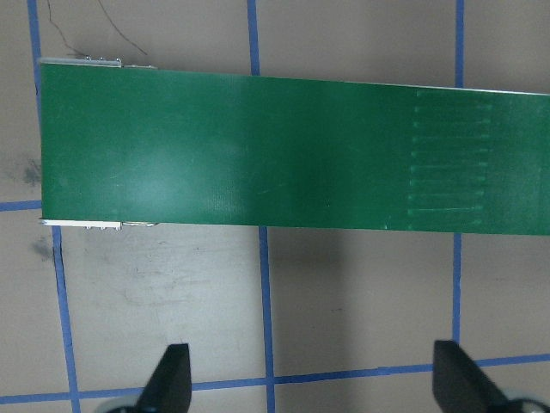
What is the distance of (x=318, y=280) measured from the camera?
1.619 ft

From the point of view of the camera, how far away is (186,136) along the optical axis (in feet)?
1.304

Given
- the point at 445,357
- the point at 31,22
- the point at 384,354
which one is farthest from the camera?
the point at 384,354

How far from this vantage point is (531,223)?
0.432 metres

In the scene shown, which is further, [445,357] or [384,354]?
[384,354]

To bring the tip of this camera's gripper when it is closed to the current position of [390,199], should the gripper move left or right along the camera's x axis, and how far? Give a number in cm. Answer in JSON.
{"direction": "right", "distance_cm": 10.6}

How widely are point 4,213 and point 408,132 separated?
46.3cm

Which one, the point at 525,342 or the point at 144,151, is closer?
the point at 144,151

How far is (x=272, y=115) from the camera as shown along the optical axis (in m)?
0.402

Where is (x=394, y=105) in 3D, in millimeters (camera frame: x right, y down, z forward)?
(119, -104, 410)

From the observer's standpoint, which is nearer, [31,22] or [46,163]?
[46,163]

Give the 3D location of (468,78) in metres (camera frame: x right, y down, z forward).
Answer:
(0.229, -0.153, 0.479)

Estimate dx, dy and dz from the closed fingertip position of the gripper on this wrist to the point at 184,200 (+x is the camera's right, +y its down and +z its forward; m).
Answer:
(-0.108, -0.063, 0.244)

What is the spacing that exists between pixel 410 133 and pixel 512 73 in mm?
184

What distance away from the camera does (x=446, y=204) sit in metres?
0.424

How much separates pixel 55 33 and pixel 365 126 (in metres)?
0.358

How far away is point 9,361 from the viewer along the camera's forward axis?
47.7 centimetres

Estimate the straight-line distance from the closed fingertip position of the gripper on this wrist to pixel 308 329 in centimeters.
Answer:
35.3

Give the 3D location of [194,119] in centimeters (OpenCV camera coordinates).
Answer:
(-8.4, -8.6, 39.6)

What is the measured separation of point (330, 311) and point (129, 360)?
25.5cm

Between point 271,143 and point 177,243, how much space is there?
0.566ft

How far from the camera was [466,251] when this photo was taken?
19.78 inches

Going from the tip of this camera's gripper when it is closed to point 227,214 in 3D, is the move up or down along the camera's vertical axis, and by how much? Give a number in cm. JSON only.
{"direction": "up", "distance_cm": 4.9}

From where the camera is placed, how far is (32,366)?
0.480 metres

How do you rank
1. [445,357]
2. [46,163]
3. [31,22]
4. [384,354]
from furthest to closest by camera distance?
[384,354], [31,22], [46,163], [445,357]

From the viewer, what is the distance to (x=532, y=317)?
519 millimetres

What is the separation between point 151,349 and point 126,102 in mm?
295
